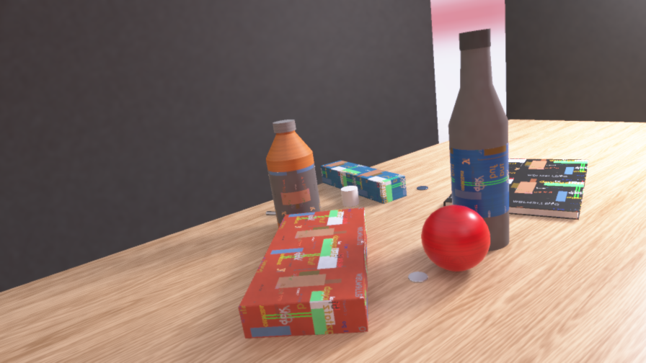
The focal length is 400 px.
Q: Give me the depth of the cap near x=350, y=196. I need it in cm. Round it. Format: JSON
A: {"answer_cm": 63}
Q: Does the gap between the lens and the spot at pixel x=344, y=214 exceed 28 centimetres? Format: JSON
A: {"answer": true}
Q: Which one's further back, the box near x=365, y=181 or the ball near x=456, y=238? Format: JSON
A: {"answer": "box"}
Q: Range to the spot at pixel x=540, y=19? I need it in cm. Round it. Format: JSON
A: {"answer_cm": 101}
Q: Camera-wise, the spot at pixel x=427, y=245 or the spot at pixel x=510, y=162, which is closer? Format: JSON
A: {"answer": "spot at pixel x=427, y=245"}
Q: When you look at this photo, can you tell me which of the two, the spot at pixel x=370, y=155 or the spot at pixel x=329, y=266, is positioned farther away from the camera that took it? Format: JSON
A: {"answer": "spot at pixel x=370, y=155"}
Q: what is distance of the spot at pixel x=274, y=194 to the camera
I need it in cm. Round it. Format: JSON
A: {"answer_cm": 56}
